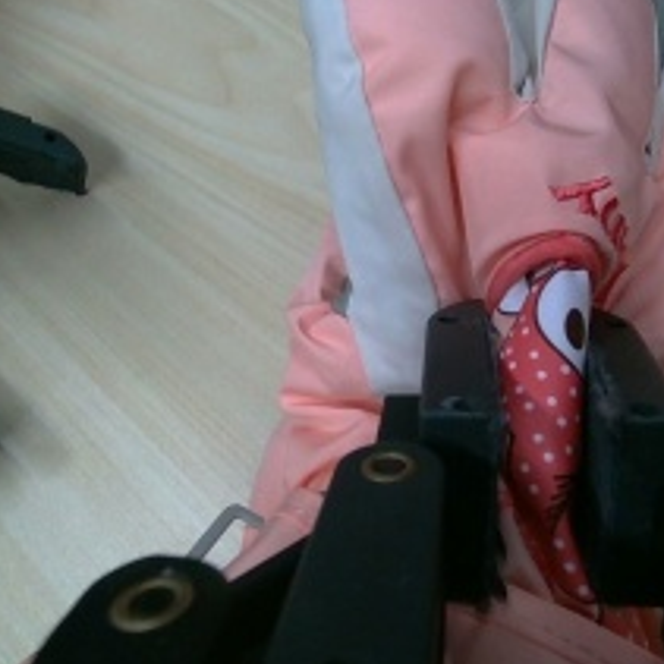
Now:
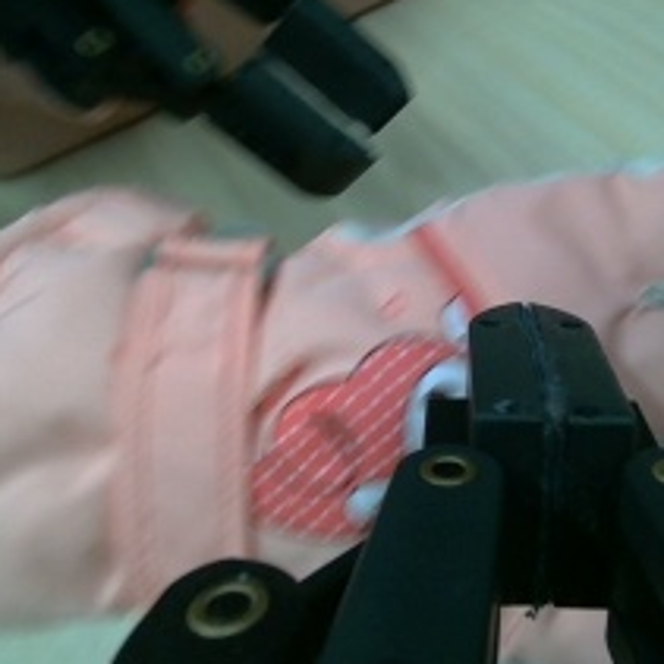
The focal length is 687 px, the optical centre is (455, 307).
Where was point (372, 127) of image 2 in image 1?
moved
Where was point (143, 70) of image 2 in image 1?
moved
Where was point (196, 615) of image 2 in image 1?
on the gripper
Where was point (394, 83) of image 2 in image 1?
moved
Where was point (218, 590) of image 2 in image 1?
on the gripper
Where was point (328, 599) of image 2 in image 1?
on the gripper
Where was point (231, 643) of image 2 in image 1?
on the gripper
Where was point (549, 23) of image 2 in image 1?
out of view
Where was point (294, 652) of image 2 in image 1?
on the gripper
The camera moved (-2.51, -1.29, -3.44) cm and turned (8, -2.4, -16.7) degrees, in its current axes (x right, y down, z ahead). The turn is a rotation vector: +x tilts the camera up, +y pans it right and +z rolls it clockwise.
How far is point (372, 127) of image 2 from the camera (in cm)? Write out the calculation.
Same point in image 1: it moved, so can't triangulate
Estimated depth ≈ 20.9 cm
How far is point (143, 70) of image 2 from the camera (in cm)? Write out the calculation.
Same point in image 1: it moved, so can't triangulate
Estimated depth ≈ 15.9 cm
